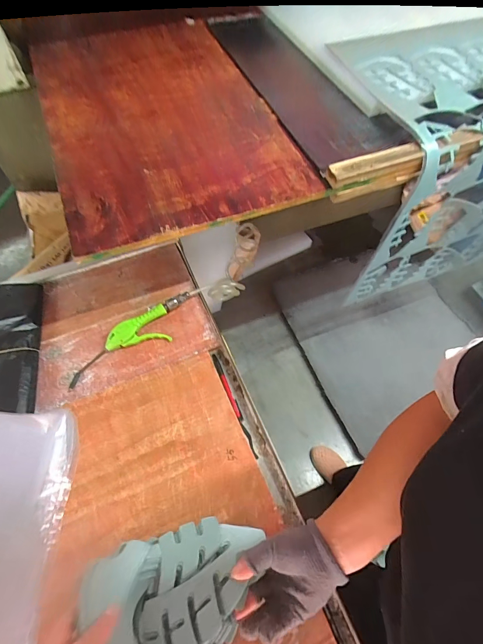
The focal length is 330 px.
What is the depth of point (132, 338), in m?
0.619
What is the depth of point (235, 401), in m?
0.594
